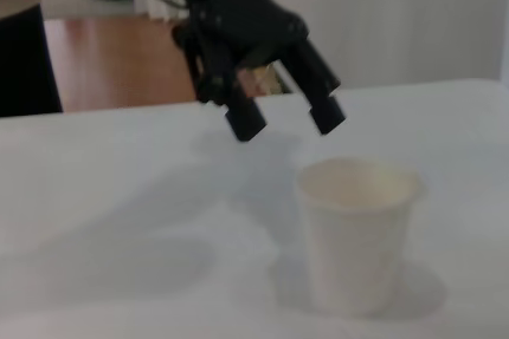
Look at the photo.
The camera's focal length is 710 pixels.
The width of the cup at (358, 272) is 6 cm.
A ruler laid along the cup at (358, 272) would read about 9 cm.
